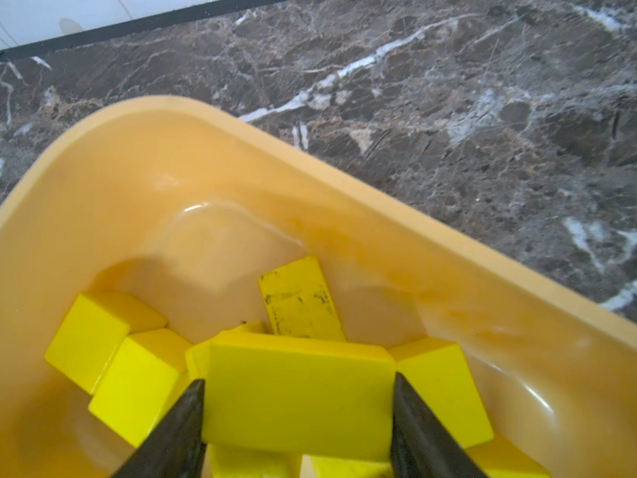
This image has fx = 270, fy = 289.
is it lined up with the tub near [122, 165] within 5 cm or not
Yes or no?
no
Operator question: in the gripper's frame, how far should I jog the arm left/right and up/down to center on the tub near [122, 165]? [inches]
2.8 in left, then 2.5 in up
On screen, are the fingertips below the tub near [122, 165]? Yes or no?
yes
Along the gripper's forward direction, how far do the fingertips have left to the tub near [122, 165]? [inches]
approx. 1.9 in
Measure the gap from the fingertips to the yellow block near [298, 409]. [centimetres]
approx. 1.2 cm
